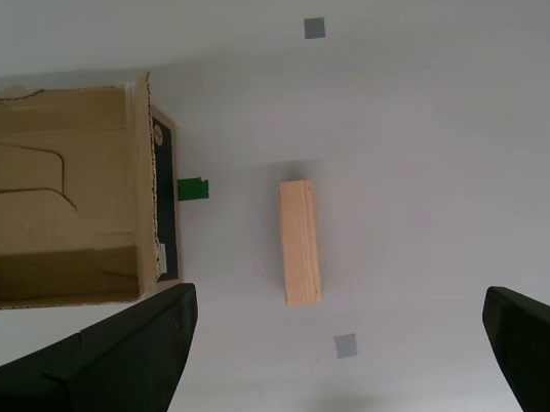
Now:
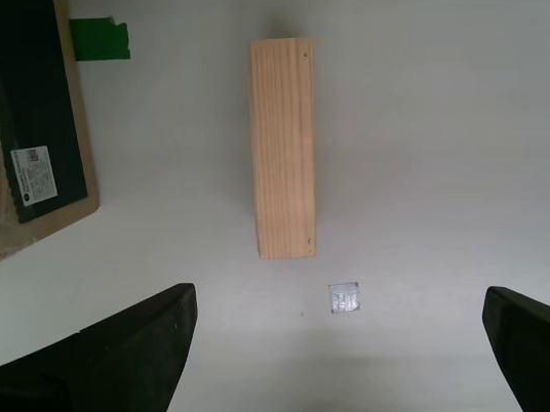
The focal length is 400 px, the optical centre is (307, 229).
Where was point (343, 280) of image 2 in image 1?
[344, 332]
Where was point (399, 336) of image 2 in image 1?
[389, 375]
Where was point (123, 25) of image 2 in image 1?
[206, 180]
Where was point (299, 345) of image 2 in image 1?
[316, 386]
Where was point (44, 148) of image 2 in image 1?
[164, 245]
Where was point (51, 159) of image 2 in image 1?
[165, 252]
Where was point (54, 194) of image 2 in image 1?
[166, 271]
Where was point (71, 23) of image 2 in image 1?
[178, 181]
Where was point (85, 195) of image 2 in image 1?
[177, 277]
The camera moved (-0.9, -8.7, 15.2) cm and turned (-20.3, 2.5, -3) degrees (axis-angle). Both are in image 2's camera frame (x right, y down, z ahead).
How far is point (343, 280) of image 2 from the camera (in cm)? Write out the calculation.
Same point in image 1: (344, 332)
Lens distortion: small
Without the rotation = (344, 332) rotated by (20.3, -2.5, 3) degrees = (324, 189)
Disparity in y = 189 − 280 = -91 px
Pixels from centre = 189 − 229 = -40 px
Depth = (focal length × move down − pixels from centre × move ahead) ÷ disparity = (400 × (-8.7) − (-40) × 15.2) ÷ (-91) = (-3480 − (-608)) ÷ (-91) = -2872 ÷ (-91) = 31.6 cm
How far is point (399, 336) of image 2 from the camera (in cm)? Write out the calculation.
Same point in image 1: (389, 375)
Lens distortion: small
Without the rotation = (389, 375) rotated by (20.3, -2.5, 3) degrees = (363, 230)
Disparity in y = 230 − 336 = -106 px
Pixels from centre = 230 − 229 = 1 px
Depth = (focal length × move down − pixels from centre × move ahead) ÷ disparity = (400 × (-8.7) − 1 × 15.2) ÷ (-106) = (-3480 − 15.2) ÷ (-106) = -3495.2 ÷ (-106) = 33.0 cm
